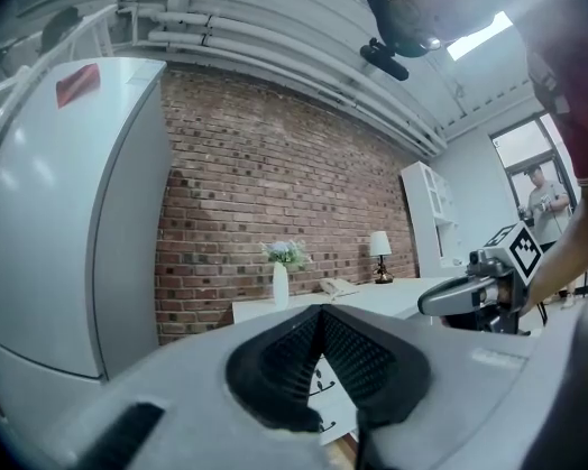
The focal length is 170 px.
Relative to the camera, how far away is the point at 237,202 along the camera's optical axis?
0.956 metres

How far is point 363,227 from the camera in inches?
51.58

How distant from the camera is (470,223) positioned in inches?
66.51

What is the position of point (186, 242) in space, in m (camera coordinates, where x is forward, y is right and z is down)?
(0.817, -0.555, 0.045)

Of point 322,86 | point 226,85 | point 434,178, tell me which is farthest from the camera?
point 434,178

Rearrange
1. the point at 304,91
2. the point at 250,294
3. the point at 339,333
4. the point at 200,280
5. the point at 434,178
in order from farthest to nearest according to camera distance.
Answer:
the point at 434,178, the point at 304,91, the point at 250,294, the point at 200,280, the point at 339,333

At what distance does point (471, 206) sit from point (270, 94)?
9.647ft

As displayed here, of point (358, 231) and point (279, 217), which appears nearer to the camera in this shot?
point (279, 217)

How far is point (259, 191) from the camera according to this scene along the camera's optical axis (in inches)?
40.10

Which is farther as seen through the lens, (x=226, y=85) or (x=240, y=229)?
(x=226, y=85)

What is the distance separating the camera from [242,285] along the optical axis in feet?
2.925

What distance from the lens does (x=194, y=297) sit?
2.578 ft

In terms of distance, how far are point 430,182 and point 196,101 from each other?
2.306m

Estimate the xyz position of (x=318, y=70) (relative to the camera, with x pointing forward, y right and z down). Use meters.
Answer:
(1.074, 0.168, -1.415)

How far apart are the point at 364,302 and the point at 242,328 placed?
0.714 meters

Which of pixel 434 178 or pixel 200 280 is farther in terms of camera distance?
pixel 434 178

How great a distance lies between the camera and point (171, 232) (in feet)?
2.598

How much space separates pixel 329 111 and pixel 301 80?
425mm

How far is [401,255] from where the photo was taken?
1466mm

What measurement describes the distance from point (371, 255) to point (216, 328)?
1.083m

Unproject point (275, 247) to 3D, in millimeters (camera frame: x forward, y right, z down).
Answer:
(788, -86, 58)

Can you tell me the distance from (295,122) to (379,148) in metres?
1.078

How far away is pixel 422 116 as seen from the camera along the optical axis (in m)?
1.717
